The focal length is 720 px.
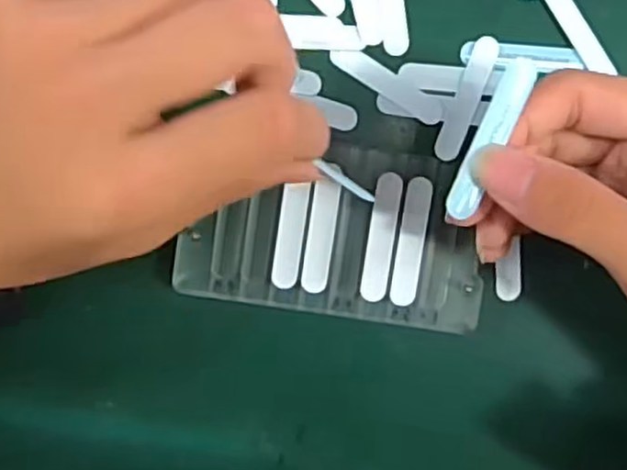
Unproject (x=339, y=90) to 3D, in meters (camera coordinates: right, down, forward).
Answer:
(0.010, -0.058, 0.291)

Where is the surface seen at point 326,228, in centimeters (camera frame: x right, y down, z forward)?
(0.5, -0.3, 28.6)

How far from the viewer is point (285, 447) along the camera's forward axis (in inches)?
12.15

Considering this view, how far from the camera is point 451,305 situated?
290mm

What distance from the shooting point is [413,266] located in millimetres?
287

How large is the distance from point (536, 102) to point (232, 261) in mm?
131

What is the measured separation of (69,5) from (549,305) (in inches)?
8.51

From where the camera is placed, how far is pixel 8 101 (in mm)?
176

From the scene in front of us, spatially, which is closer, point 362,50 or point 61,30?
point 61,30

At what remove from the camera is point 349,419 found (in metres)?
0.306

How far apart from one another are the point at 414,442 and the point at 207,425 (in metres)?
0.088

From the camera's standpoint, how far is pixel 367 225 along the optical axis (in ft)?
0.936

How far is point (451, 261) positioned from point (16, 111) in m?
0.173

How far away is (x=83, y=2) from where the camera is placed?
179 mm

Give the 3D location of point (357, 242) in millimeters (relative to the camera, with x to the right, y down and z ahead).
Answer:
(17, 3, 286)

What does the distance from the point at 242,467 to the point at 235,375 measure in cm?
4.0

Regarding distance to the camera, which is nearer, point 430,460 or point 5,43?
point 5,43

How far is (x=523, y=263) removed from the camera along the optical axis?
0.297 metres

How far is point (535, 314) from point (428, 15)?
0.427 ft

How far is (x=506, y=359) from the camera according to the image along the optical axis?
0.301 metres
